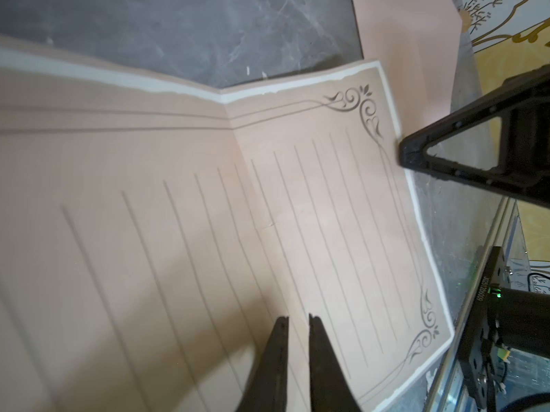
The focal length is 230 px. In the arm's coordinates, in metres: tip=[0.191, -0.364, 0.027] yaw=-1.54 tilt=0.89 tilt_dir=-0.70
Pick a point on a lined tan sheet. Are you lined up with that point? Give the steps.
Lined tan sheet: pixel (166, 219)
Going straight down, the gripper lands at: (281, 322)
Offset right in the picture ≈ -0.048 m
Offset up in the picture ≈ 0.041 m
Picture right, in the arm's axes = (cos(yaw), sin(yaw)) = (cos(-1.54), sin(-1.54)) = (0.031, -1.000)
Picture up, in the arm's axes = (-sin(yaw), cos(yaw)) = (1.000, 0.031)
Move = offset right × picture right + offset up × picture up = -0.048 × (0.031, -1.000) + 0.041 × (1.000, 0.031) = (0.040, 0.049) m
New position = tip + move = (0.191, -0.364) + (0.040, 0.049) = (0.231, -0.315) m
Length of the move = √(0.040² + 0.049²) = 0.063 m
Lined up (within 0.02 m)? 0.063 ≥ 0.02, so no
